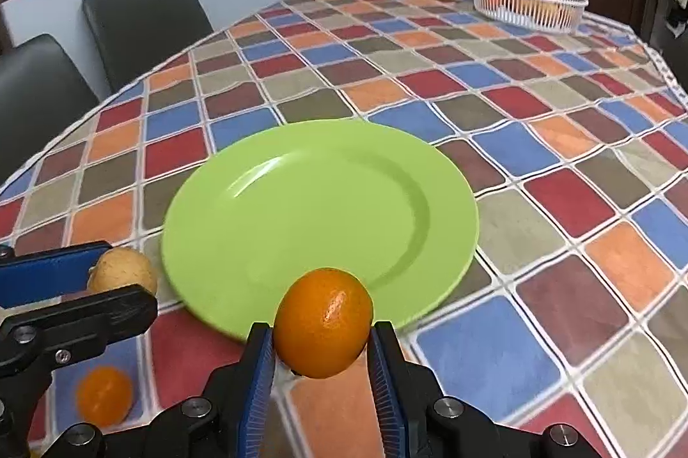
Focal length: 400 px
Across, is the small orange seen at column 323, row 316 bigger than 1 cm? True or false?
True
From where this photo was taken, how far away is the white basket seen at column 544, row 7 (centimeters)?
Approx. 57.5 cm
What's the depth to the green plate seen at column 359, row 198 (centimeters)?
Approx. 28.7 cm
